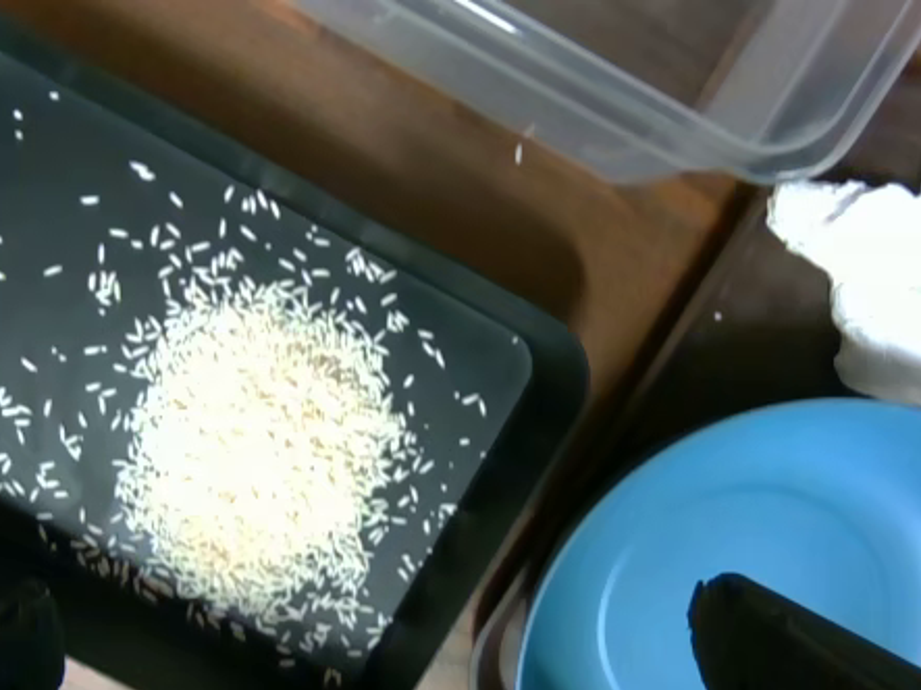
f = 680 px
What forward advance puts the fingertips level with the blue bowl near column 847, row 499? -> 14.1 centimetres.
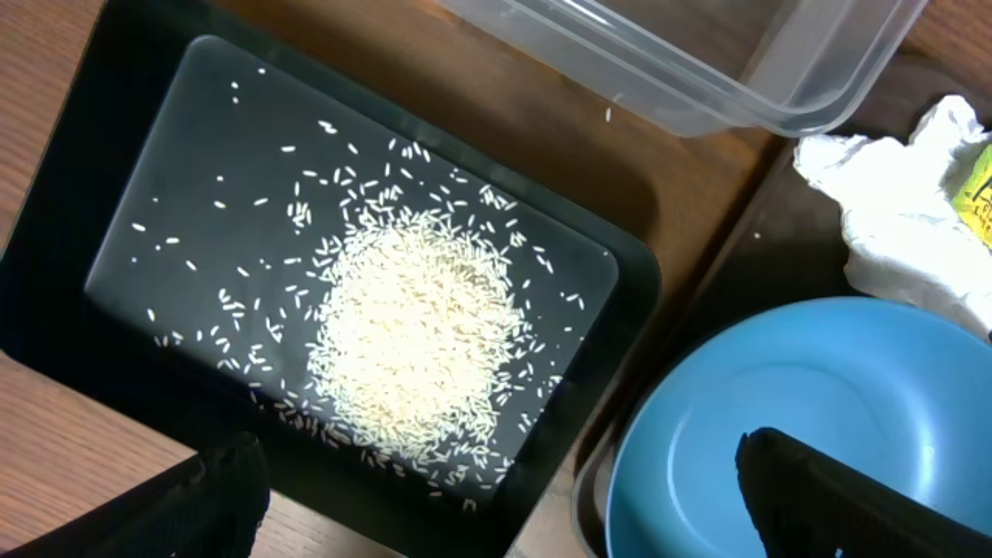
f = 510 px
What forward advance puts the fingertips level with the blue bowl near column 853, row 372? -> 14.1 centimetres.
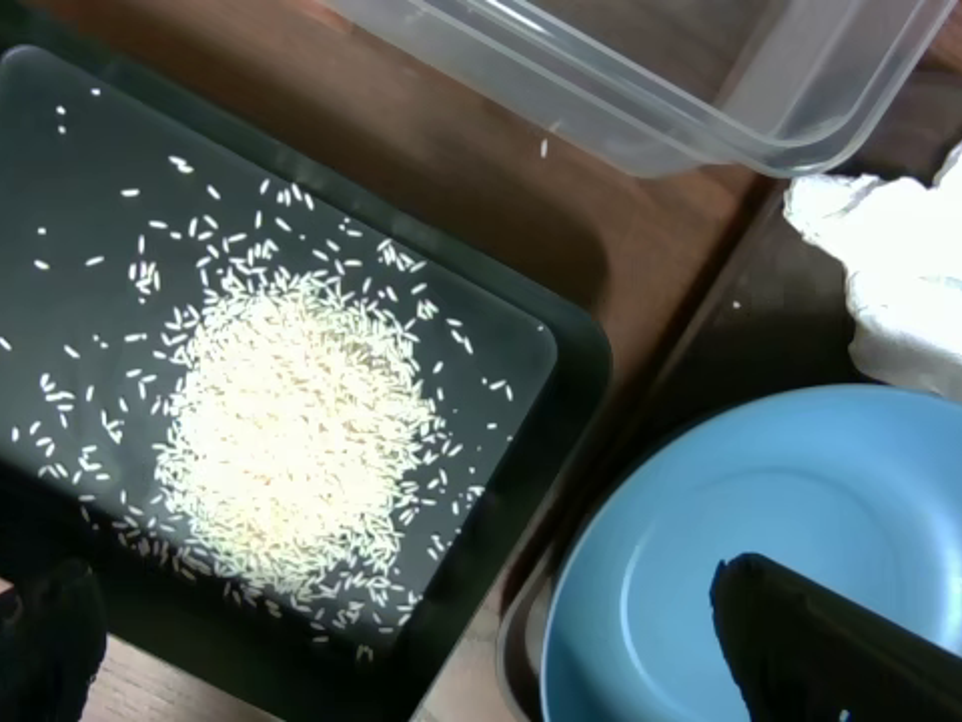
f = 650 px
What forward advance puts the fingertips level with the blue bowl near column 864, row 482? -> 14.0 centimetres.
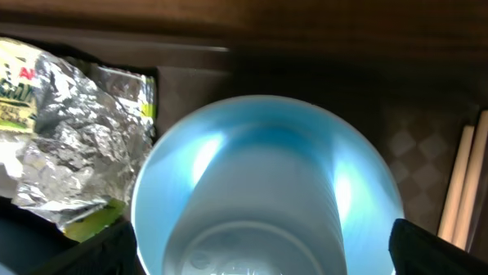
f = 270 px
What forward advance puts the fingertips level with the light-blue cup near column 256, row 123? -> 3.2 centimetres.
